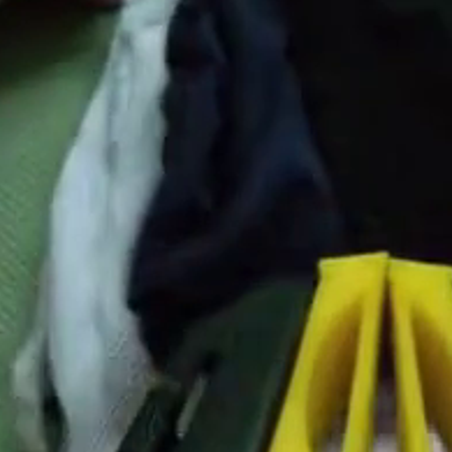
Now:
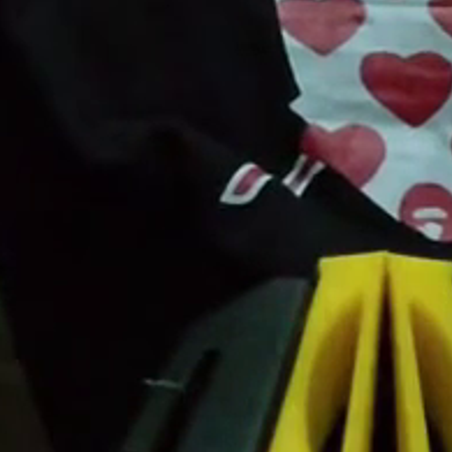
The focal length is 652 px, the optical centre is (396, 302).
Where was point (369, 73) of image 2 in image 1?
out of view
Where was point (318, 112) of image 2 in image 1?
out of view
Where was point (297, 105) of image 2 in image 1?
out of view
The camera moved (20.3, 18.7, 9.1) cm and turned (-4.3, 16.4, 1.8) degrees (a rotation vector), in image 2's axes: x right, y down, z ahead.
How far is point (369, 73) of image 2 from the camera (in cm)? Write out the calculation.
Same point in image 1: out of view, so can't triangulate
Depth: about 26.0 cm
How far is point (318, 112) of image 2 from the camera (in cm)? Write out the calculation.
Same point in image 1: out of view, so can't triangulate
Depth: about 25.1 cm
